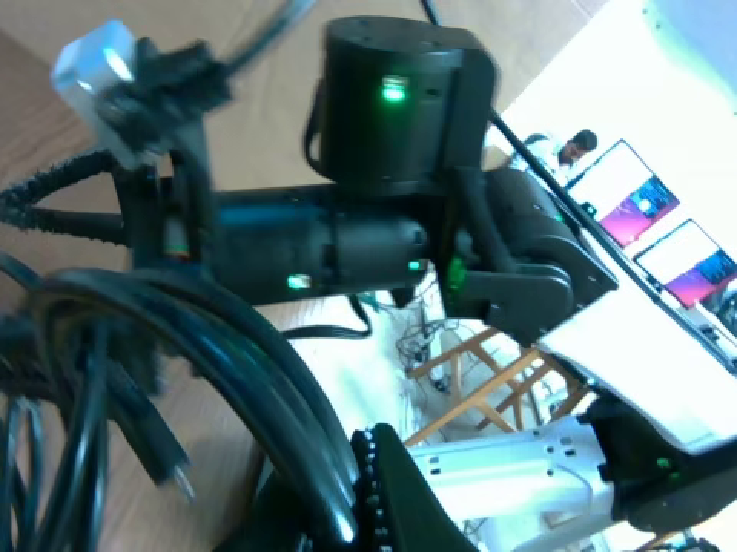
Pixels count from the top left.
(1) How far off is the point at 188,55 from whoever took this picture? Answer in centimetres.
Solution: Measured from the camera, the point at 188,55 is 16.1 centimetres away.
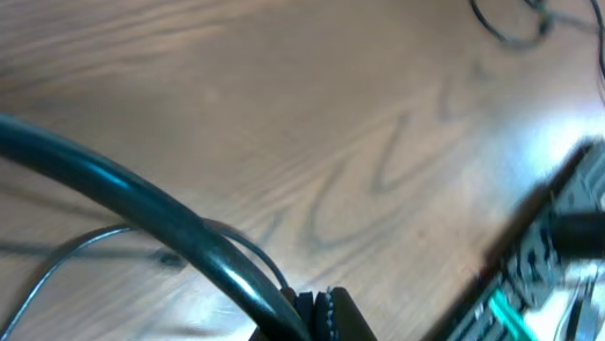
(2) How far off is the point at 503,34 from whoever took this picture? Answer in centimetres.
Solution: Measured from the camera, the point at 503,34 is 54.2 centimetres away.
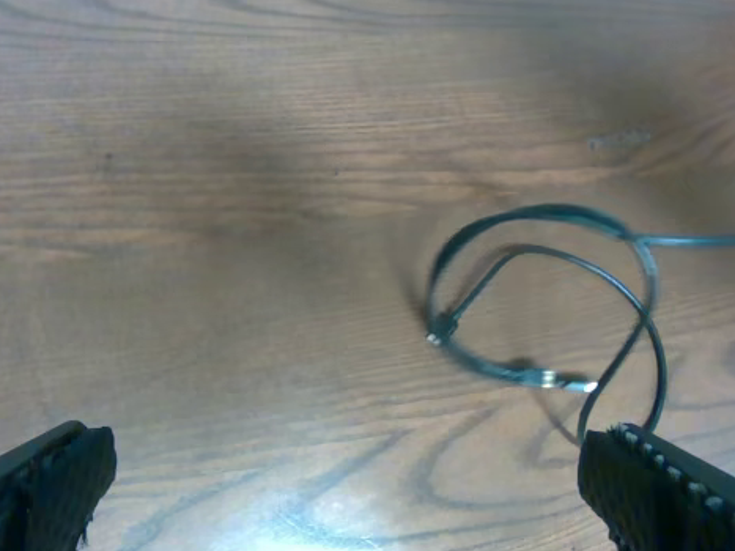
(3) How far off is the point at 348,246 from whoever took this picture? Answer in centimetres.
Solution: Measured from the camera, the point at 348,246 is 43.4 centimetres away.
